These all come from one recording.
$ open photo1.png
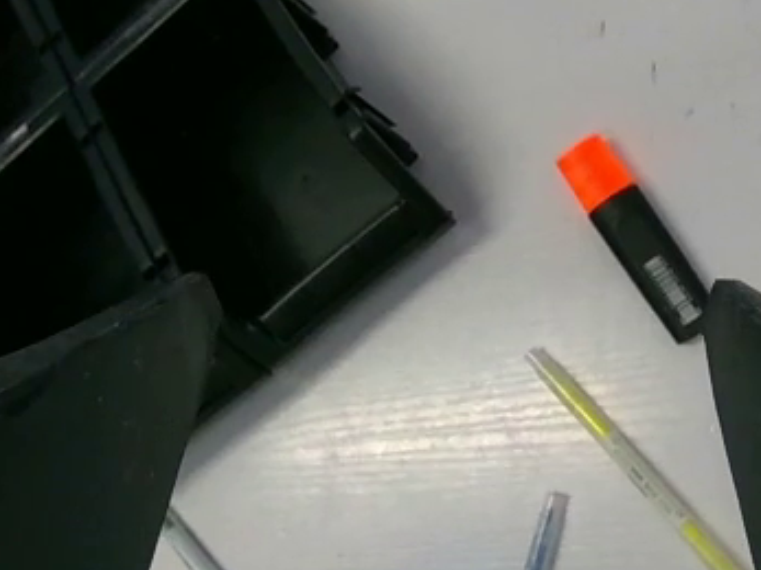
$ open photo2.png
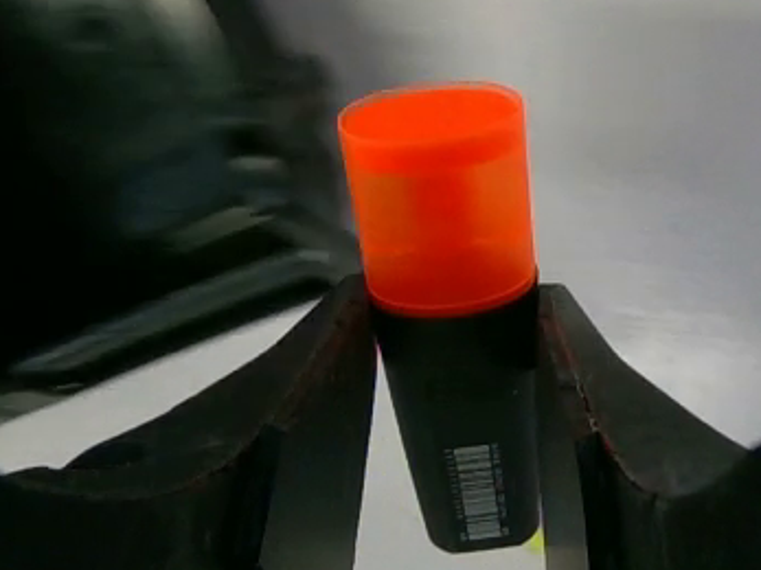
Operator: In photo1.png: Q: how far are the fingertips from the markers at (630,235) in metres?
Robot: 0.253 metres.
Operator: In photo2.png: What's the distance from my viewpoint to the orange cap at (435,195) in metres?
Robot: 0.122 metres.
